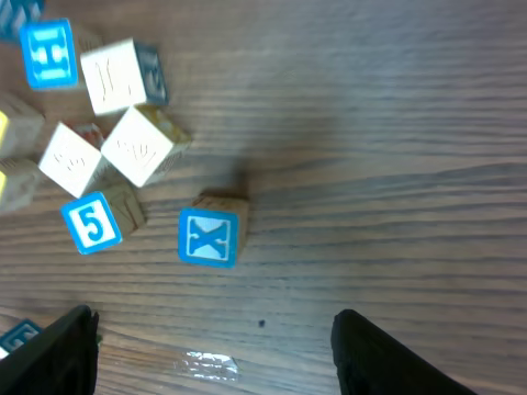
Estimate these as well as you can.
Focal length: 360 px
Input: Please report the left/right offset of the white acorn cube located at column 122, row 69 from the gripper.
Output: 50 mm to the left, more or less.
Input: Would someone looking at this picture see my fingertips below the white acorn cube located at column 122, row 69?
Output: Yes.
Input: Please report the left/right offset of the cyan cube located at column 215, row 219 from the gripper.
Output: 4 mm to the left, more or less.
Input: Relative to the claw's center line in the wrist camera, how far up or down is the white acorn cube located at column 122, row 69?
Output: Estimate: 55 mm up.
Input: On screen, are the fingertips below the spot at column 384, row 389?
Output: No.
